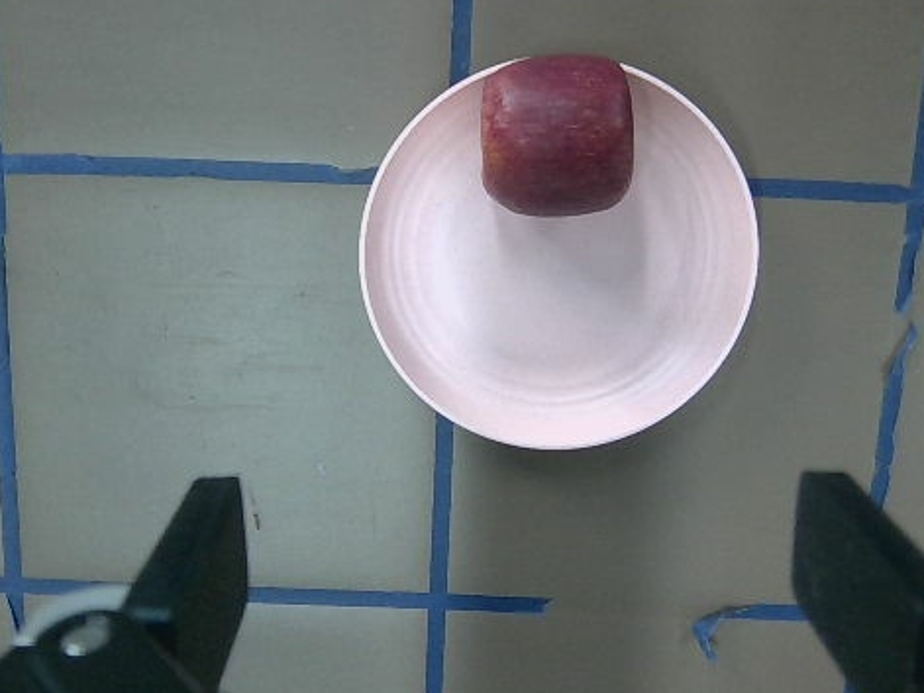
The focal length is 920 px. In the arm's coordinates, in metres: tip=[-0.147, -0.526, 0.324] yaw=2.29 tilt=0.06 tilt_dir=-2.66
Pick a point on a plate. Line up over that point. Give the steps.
Plate: pixel (556, 338)
Spot straight below the gripper: (480, 258)
Offset right in the picture ≈ 0.040 m
Offset up in the picture ≈ -0.043 m
Picture right, in the arm's axes = (cos(yaw), sin(yaw)) = (cos(2.29), sin(2.29)) = (-0.659, 0.752)
Picture up, in the arm's axes = (-sin(yaw), cos(yaw)) = (-0.752, -0.659)
Move = offset right * picture right + offset up * picture up = 0.040 * (-0.659, 0.752) + (-0.043) * (-0.752, -0.659) = (0.006, 0.058) m
New position = tip + move = (-0.147, -0.526) + (0.006, 0.058) = (-0.141, -0.468) m
Length of the move = sqrt(0.006^2 + 0.058^2) = 0.058 m
Lined up before the move (within 0.02 m)? 0.058 >= 0.02, so no
